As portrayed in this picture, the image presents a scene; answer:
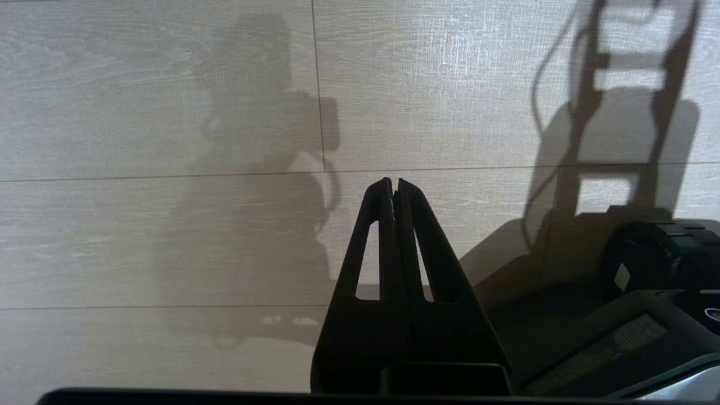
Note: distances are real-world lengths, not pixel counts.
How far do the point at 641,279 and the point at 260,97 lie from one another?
0.475 metres

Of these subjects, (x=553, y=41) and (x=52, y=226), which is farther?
(x=52, y=226)

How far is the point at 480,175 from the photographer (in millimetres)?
442

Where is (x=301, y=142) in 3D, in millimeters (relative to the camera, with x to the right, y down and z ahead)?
(-70, -75, 432)

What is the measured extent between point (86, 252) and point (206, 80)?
30.5cm

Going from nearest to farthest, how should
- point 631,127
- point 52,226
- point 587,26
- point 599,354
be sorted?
point 599,354 → point 587,26 → point 631,127 → point 52,226

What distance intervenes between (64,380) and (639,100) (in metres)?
0.906

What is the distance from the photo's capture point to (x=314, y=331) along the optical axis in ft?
1.757

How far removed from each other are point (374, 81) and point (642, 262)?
361mm

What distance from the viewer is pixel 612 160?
1.417 ft

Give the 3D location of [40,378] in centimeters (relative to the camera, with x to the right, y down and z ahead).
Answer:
(-52.4, 28.3, 59.0)

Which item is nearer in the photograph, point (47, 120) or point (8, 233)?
point (47, 120)

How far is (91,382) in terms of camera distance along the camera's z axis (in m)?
0.586

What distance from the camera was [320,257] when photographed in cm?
49.0

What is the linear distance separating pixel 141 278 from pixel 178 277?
54 millimetres

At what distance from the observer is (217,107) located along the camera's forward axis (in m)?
0.419

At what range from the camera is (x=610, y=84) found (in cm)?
39.9

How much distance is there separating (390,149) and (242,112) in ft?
0.578

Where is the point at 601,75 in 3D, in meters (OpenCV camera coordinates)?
(0.261, -0.141, 0.396)

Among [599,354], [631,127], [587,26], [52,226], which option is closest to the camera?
[599,354]

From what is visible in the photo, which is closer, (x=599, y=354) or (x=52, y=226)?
(x=599, y=354)

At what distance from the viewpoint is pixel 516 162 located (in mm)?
436

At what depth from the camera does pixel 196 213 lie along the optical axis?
471mm
